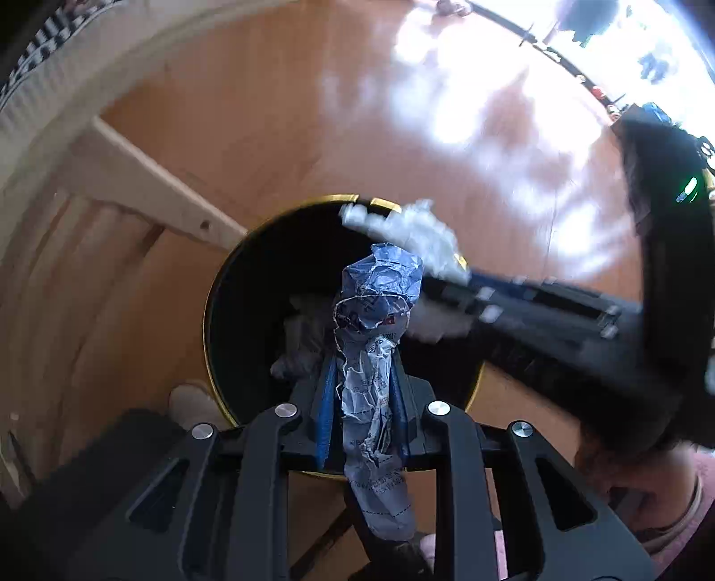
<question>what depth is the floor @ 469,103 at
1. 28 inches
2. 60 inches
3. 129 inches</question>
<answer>1</answer>
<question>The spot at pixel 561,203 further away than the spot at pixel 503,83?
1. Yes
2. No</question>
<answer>2</answer>
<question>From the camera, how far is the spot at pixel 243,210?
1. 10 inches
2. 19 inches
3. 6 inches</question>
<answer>2</answer>
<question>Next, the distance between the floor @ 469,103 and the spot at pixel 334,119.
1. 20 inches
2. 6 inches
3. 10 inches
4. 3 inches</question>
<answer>1</answer>
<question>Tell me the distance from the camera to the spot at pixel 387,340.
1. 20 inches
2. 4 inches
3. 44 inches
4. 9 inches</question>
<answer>2</answer>
